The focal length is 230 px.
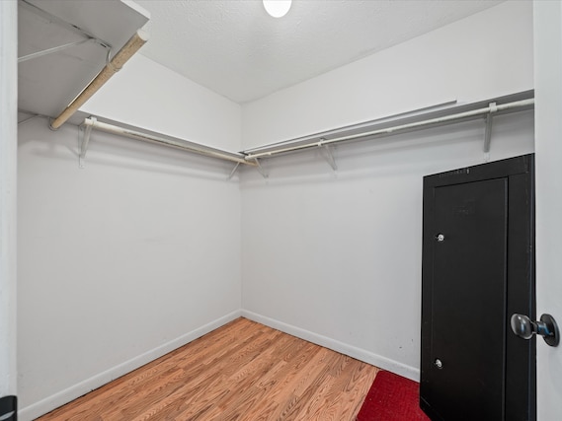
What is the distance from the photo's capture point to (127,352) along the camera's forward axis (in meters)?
1.86

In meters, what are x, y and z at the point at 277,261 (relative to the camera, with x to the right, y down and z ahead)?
(-0.04, 0.55, 2.49)

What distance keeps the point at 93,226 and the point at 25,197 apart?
380 millimetres

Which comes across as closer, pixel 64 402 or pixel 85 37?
pixel 85 37

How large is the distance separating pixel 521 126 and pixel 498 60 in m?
0.45

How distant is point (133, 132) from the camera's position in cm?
171

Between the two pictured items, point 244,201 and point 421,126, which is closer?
point 421,126

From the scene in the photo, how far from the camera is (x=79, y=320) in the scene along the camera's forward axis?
1.65 m

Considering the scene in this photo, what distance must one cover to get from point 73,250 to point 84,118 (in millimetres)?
887

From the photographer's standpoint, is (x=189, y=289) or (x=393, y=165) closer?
(x=393, y=165)

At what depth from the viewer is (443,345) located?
1297 mm

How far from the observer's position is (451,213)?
4.20ft

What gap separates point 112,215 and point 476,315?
7.86 feet

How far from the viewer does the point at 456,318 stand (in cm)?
123

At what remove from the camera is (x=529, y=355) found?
93 cm

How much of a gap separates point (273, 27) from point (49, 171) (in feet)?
5.81

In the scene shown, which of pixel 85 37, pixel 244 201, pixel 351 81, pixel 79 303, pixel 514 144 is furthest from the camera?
pixel 244 201

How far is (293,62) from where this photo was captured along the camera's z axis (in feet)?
6.60

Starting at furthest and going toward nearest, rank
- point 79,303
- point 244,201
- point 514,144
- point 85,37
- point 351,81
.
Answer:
1. point 244,201
2. point 351,81
3. point 79,303
4. point 514,144
5. point 85,37

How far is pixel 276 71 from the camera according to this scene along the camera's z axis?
7.02ft

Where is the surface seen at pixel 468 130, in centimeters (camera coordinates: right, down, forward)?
(126, -54, 154)

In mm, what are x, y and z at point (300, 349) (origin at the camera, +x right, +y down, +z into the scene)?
(182, 1265, 2115)

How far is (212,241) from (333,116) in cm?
172
